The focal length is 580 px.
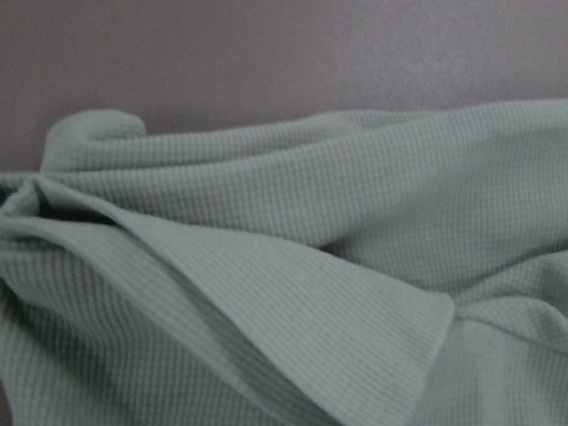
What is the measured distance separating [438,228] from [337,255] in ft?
0.125

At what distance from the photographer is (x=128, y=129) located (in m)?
0.196

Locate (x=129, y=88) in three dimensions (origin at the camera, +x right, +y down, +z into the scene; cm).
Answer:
(-5.2, -4.2, 20.1)

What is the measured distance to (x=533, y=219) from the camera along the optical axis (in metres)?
0.207

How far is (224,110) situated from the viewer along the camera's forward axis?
20.4 centimetres

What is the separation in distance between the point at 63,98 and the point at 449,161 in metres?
0.133

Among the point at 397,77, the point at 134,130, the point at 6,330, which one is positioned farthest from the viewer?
the point at 397,77

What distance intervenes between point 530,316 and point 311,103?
11.1 cm

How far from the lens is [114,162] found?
18.8 cm

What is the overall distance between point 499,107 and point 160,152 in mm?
123

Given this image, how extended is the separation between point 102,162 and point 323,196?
0.234 feet

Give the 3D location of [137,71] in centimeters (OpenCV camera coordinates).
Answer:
(-5.0, -4.9, 20.3)

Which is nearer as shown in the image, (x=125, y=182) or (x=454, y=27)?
(x=125, y=182)

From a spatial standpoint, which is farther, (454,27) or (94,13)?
(454,27)

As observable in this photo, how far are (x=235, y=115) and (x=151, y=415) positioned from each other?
0.103 meters

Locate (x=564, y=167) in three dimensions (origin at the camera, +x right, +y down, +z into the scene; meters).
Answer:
(0.108, -0.017, 0.217)

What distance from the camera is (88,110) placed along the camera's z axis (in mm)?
196

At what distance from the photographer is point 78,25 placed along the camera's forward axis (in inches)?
8.01

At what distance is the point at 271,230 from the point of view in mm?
183

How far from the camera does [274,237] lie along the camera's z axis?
0.183 m

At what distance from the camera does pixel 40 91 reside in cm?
19.6

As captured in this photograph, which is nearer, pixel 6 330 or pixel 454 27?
pixel 6 330

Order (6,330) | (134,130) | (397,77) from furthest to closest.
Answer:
(397,77)
(134,130)
(6,330)
